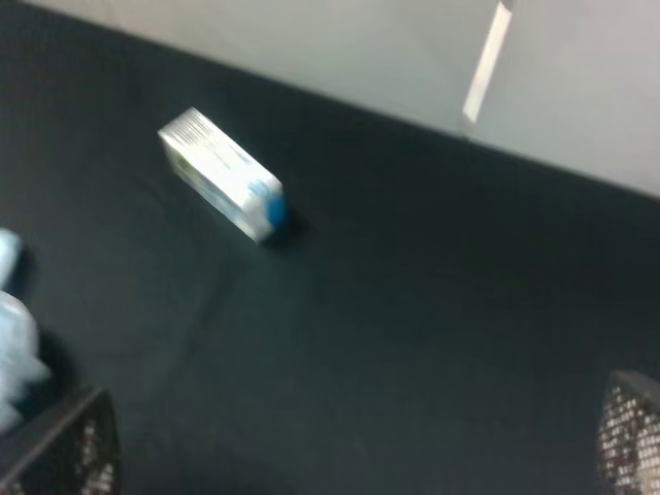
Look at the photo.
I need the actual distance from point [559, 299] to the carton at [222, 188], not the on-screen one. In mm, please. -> Roughly 311 millimetres in a straight line.
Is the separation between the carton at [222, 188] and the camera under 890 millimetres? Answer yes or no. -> Yes
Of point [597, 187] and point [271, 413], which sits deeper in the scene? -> Point [597, 187] is more distant.
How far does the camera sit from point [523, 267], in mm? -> 572 millimetres.
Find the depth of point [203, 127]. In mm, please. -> Around 565 millimetres.
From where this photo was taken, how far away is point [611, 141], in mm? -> 575 millimetres.
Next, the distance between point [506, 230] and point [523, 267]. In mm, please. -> 39 millimetres
